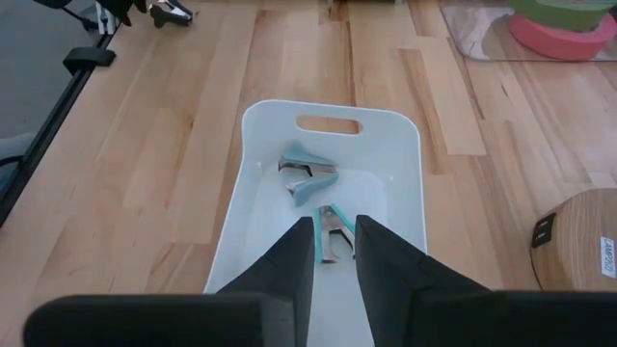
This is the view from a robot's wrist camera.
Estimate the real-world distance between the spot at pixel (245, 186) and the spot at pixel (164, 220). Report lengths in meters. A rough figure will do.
0.09

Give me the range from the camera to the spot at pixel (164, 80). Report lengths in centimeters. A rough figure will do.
39

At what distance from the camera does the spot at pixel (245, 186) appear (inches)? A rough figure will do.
11

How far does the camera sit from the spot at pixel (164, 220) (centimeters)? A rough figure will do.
29

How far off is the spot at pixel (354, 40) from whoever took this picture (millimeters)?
429

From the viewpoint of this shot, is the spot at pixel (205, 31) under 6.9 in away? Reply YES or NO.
NO

